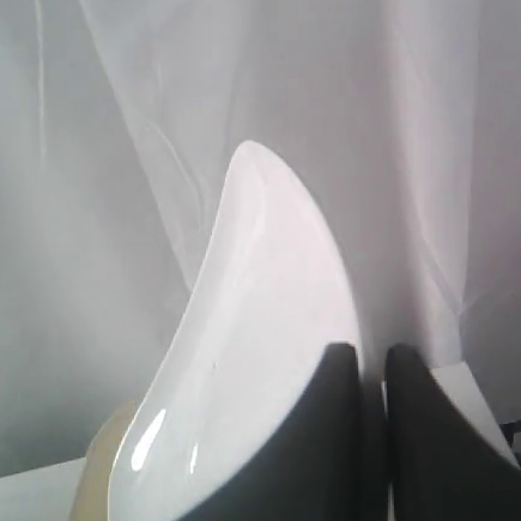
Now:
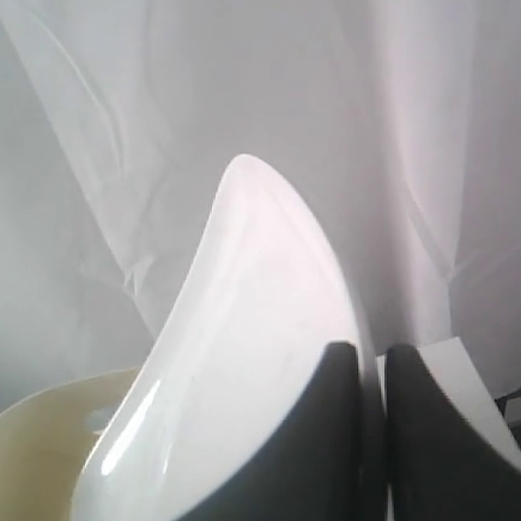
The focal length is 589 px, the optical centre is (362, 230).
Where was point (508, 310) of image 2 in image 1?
[511, 342]
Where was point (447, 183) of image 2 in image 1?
[455, 236]
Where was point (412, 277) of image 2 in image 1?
[428, 312]
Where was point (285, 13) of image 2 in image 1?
[328, 111]
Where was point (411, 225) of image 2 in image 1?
[426, 270]
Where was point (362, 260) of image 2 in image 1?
[386, 298]
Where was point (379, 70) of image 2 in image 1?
[399, 149]
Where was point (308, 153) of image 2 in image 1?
[343, 213]
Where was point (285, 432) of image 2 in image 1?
on the gripper
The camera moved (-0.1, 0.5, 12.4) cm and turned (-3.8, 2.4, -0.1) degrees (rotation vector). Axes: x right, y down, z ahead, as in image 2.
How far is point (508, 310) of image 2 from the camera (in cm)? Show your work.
Match in image 1: (511, 342)
Lens distortion: small
Corrected for the turn = (511, 342) rotated by (3.8, -2.4, 0.1) degrees = (483, 301)
Shift in x = 483 - 508 = -25 px
Pixels from centre = 483 - 362 = 121 px
Depth = (focal length * move right - pixels from centre * move ahead) / shift = (589 * (-0.1) - 121 * 12.4) / (-25) = (-58.9 - 1500.4) / (-25) = -1559.3 / (-25) = 62.4 cm
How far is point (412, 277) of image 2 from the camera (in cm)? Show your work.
Match in image 1: (428, 312)
Lens distortion: small
Corrected for the turn = (428, 312) rotated by (3.8, -2.4, 0.1) degrees = (403, 272)
Shift in x = 403 - 412 = -9 px, too small to triangulate
Depth: about 58.3 cm
